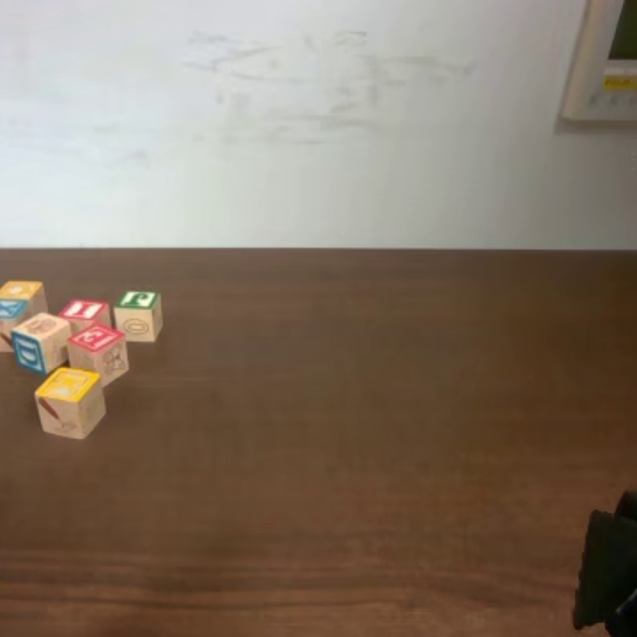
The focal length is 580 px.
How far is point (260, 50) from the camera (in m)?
0.54
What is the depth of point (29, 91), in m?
0.54
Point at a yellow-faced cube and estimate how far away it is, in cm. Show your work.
Position in the image: (69, 397)
Edges: (70, 368), (70, 436)
Span in pixels = 436 − 368 = 68 px
Real span ≈ 4.3 cm
Distance = focal length × real span / span in pixels = 580 × 4.3 / 68 = 36.7 cm
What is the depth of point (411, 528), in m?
0.31
